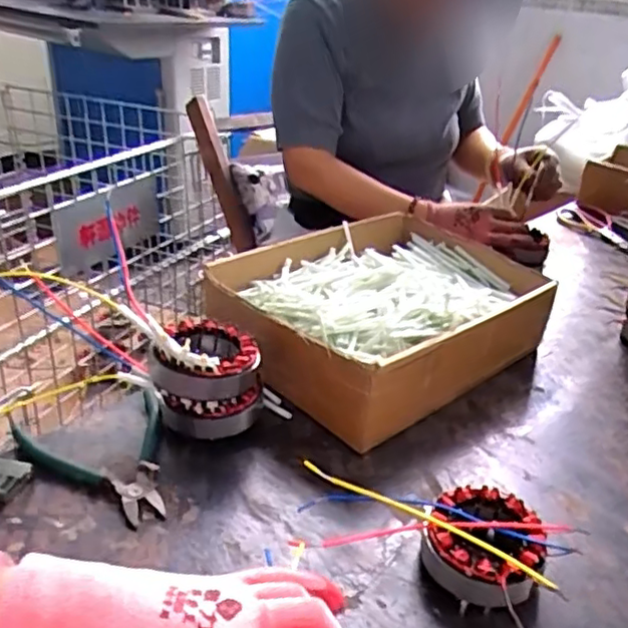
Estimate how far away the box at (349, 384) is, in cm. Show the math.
Edge pixels: (202, 311), (551, 311)
Physical size parallel to the image plane ≈ 38.5 cm
Apparent size = 551 - 202 = 349 px
Focal length ≈ 650 px
Depth = focal length · physical size / apparent size = 650 · 38.5 / 349 = 71.7 cm
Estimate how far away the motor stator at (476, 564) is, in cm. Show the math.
Edge pixels: (419, 550), (547, 550)
Physical size parallel to the image plane ≈ 9.2 cm
Apparent size = 547 - 419 = 128 px
Depth = focal length · physical size / apparent size = 650 · 9.2 / 128 = 46.7 cm
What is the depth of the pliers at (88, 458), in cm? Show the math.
Edge pixels: (10, 428), (161, 428)
Physical size parallel to the image plane ≈ 12.0 cm
Apparent size = 161 - 10 = 151 px
Depth = focal length · physical size / apparent size = 650 · 12.0 / 151 = 51.7 cm
